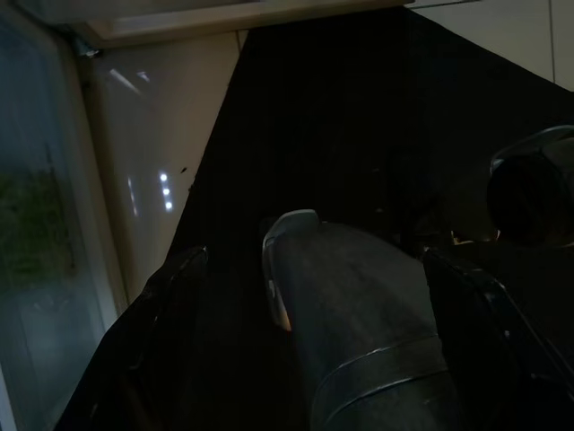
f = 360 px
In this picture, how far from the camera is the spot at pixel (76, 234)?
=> About 18.5 inches from the camera.
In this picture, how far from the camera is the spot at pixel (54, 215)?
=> About 17.1 inches from the camera.
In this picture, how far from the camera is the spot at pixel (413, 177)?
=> About 24.5 inches from the camera.
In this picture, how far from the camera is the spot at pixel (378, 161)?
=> About 24.3 inches from the camera.
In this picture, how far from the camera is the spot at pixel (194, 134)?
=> About 22.9 inches from the camera.
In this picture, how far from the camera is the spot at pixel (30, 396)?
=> About 13.3 inches from the camera.
